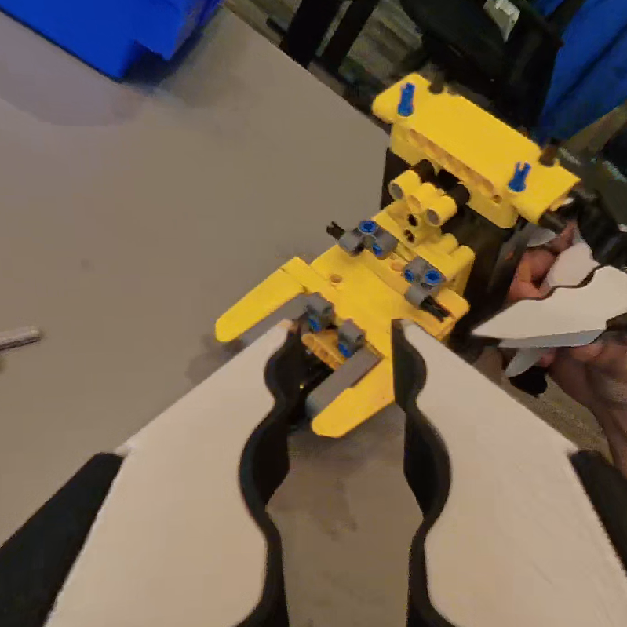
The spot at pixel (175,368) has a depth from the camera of 23 centimeters.
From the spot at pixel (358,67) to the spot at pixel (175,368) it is 287 centimeters.
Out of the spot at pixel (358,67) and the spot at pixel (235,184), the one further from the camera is the spot at pixel (358,67).
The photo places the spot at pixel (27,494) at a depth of 17 centimeters.
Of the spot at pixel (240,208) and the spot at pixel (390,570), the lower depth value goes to the spot at pixel (390,570).
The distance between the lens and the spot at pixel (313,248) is 34 centimeters.
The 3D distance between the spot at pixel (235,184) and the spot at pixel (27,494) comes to 20 centimeters.
